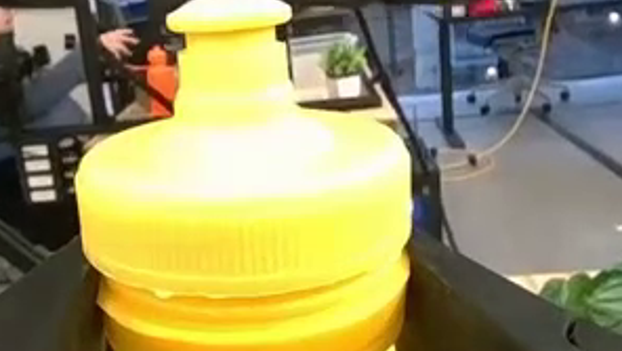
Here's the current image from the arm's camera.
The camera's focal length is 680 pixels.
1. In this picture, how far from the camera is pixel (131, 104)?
6.5 feet.
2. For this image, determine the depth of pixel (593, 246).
9.5 feet.
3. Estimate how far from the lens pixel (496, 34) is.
14.5 feet.
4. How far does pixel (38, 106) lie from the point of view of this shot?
6.0 feet.
